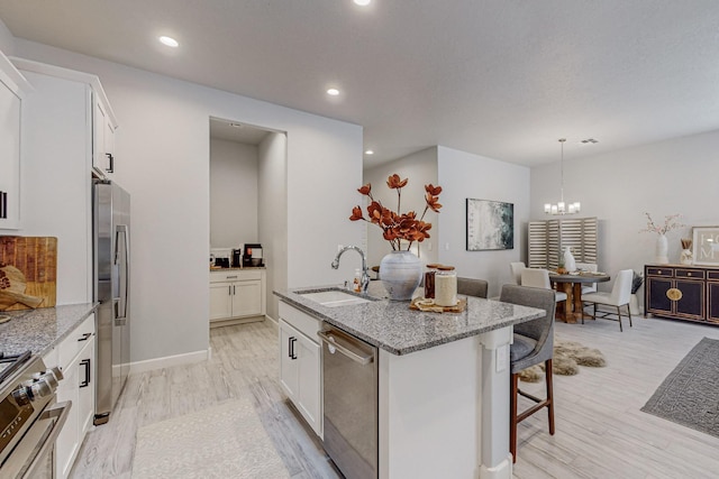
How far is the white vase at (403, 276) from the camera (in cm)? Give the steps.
Edges: (401, 250), (401, 301)
True span ≈ 31.7 cm
Span in pixels = 301 − 250 = 51 px
Focal length ≈ 320 px
Distance from the camera = focal length × true span ÷ span in pixels = 320 × 31.7 ÷ 51 = 198.9 cm
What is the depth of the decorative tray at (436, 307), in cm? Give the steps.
Edges: (409, 304), (466, 306)
True span ≈ 31.4 cm
Span in pixels = √((466 − 409)² + (306 − 304)²) = 57 px
Distance from the camera = focal length × true span ÷ span in pixels = 320 × 31.4 ÷ 57 = 176.3 cm
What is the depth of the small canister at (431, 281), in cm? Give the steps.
Edges: (433, 263), (427, 298)
True span ≈ 22.0 cm
Span in pixels = √((433 − 427)² + (298 − 263)²) = 36 px
Distance from the camera = focal length × true span ÷ span in pixels = 320 × 22.0 ÷ 36 = 195.6 cm
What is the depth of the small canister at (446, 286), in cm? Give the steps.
Edges: (446, 266), (446, 306)
True span ≈ 22.6 cm
Span in pixels = 306 − 266 = 40 px
Distance from the camera = focal length × true span ÷ span in pixels = 320 × 22.6 ÷ 40 = 180.8 cm
